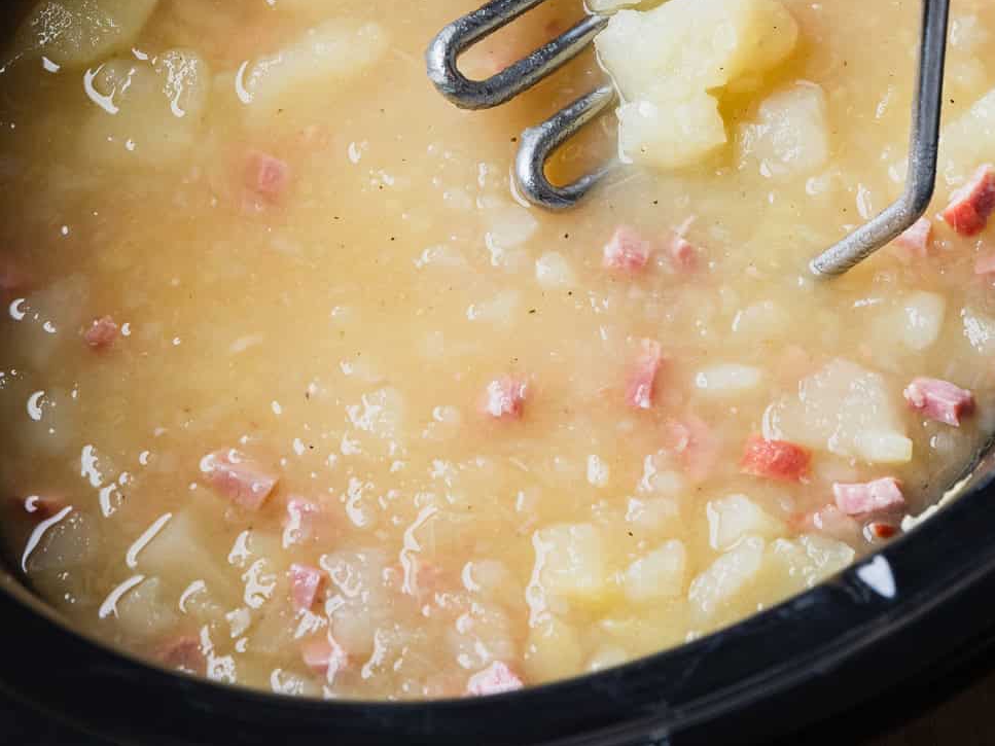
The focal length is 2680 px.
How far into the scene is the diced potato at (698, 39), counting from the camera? Approximately 0.453 m.
